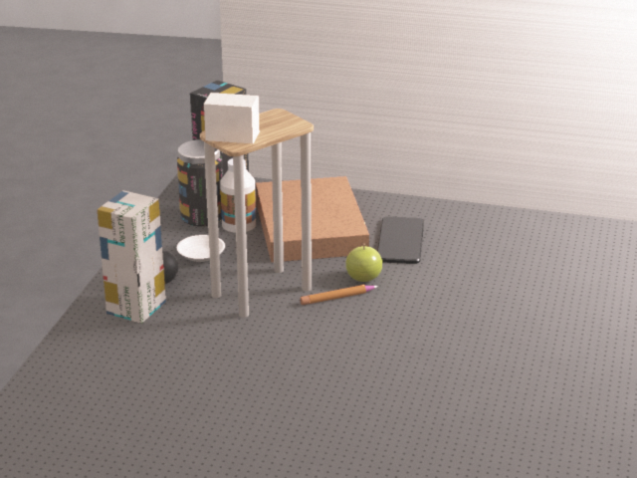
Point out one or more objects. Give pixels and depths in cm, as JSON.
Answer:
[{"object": "block", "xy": [231, 118], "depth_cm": 200.1}, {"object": "jar", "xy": [196, 182], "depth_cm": 234.8}]

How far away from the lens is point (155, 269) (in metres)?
2.121

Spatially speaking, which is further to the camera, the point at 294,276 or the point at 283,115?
the point at 294,276

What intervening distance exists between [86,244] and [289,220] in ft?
4.963

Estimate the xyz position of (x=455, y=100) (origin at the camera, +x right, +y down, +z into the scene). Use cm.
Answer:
(27.3, -27.7, 270.9)

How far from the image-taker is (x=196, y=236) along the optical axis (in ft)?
7.634

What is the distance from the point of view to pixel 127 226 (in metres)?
2.040

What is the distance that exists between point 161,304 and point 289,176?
0.789 meters

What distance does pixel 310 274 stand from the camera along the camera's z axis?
2188 millimetres

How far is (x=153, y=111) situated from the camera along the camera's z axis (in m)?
4.522

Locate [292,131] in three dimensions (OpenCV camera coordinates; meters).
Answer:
(-0.040, -0.162, 2.052)

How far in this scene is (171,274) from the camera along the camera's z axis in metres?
2.197

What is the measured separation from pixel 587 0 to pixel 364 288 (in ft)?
2.520

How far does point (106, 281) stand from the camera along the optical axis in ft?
6.929

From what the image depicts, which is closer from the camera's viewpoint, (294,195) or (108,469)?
(108,469)

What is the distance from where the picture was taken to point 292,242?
89.38 inches

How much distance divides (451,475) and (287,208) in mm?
723

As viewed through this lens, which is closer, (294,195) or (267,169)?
(294,195)
